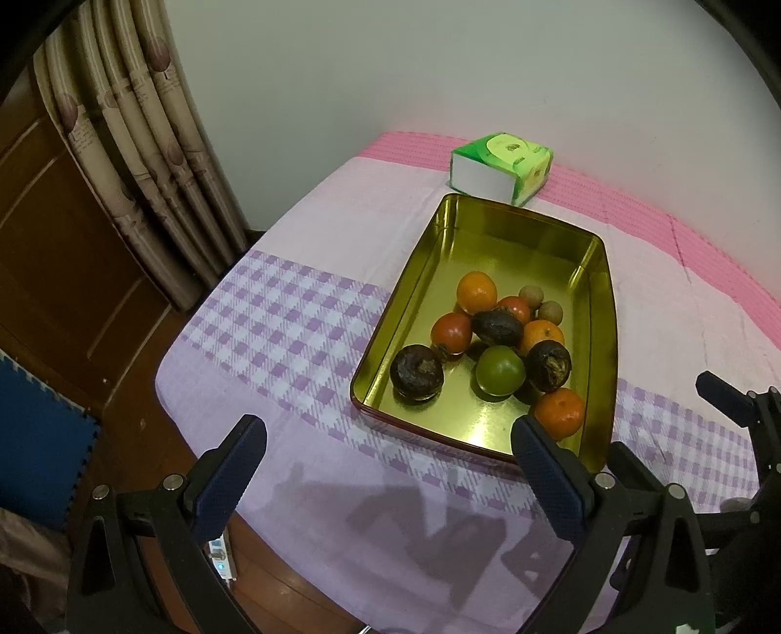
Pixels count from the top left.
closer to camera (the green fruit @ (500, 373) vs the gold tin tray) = The green fruit.
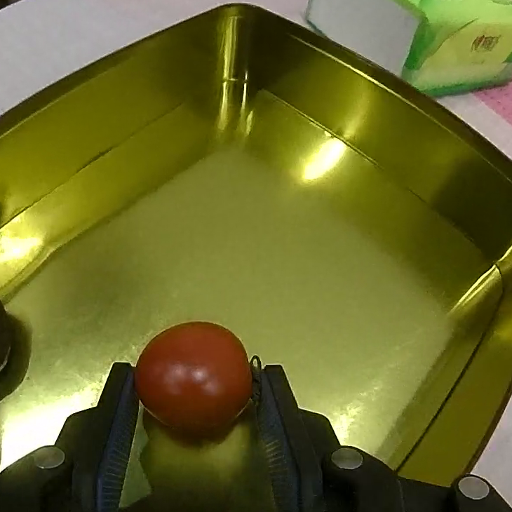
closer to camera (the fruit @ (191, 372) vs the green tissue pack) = The fruit.
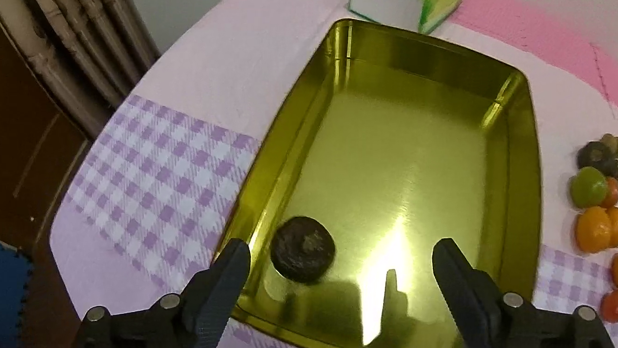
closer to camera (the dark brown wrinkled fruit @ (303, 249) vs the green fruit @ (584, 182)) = The dark brown wrinkled fruit.
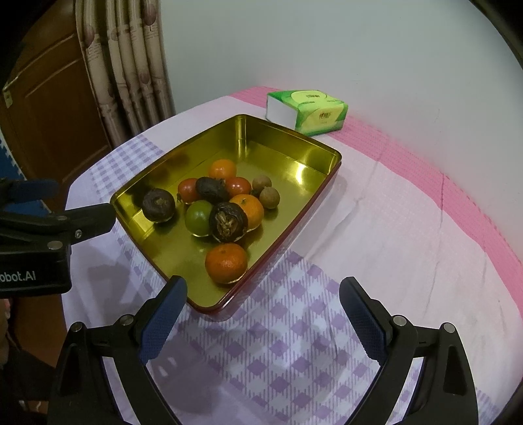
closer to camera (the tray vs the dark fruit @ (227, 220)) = The dark fruit.
